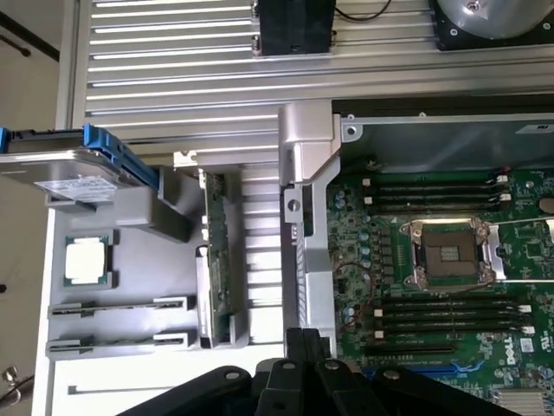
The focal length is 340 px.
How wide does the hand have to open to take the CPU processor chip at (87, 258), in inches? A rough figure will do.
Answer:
2 in.
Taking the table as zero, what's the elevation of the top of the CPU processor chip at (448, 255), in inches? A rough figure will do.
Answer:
1 in.
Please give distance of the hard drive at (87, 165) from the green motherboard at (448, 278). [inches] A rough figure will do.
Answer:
14 in.
